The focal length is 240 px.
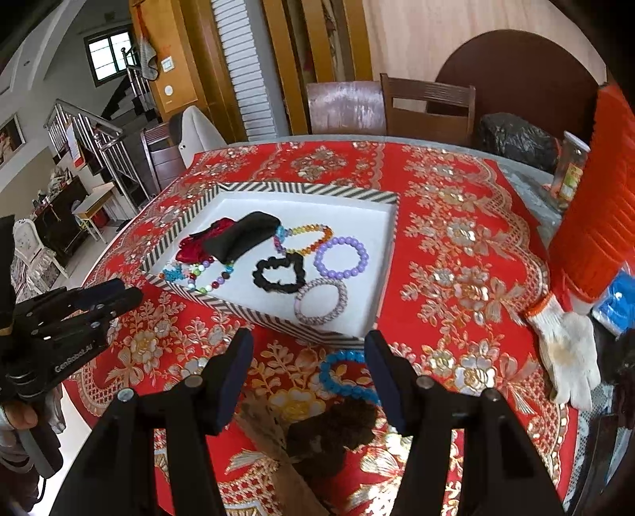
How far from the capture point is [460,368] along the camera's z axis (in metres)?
0.187

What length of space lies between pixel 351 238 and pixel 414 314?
12.6 cm

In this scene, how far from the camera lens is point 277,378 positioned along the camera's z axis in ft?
0.706

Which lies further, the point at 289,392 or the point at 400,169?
the point at 400,169

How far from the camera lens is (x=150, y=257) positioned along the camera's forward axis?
1.047 feet

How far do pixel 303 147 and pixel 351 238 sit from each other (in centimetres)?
38.8

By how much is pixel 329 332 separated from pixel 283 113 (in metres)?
1.345

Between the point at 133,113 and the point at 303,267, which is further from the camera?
the point at 133,113

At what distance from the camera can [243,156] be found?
2.016 feet

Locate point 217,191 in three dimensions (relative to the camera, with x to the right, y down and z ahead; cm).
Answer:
(-17.2, -15.5, 42.9)

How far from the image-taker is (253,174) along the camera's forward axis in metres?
0.515

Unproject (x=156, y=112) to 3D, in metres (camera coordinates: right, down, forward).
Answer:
(-2.308, -2.443, 2.604)

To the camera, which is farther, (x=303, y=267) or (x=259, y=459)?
(x=303, y=267)

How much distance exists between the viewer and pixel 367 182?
41.7 centimetres

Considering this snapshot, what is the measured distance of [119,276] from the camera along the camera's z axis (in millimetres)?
365

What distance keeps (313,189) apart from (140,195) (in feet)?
8.118

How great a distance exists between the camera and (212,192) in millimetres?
420
